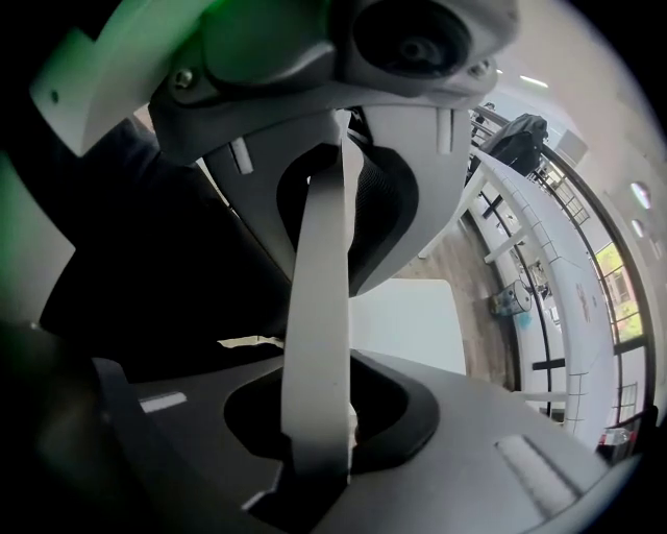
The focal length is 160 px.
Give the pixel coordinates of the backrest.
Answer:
(319,312)

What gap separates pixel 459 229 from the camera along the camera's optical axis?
1164 millimetres

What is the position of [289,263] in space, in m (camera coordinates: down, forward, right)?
(-0.004, 0.099, -0.029)

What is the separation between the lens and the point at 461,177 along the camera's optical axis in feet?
0.180

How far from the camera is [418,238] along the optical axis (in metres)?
0.084

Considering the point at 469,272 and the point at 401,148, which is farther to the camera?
the point at 469,272

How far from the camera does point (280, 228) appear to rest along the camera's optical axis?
83mm

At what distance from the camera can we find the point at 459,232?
3.782 ft

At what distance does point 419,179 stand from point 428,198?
11 mm

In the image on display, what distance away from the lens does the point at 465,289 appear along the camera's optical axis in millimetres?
919

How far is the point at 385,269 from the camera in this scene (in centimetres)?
10.0

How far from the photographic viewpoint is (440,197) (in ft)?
0.207

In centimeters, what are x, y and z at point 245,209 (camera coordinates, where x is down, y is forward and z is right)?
(-3.1, 7.1, -4.5)

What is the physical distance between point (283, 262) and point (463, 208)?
0.892 metres

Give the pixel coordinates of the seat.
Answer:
(412, 323)

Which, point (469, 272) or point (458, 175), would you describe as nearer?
point (458, 175)

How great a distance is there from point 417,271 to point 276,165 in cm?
108.3
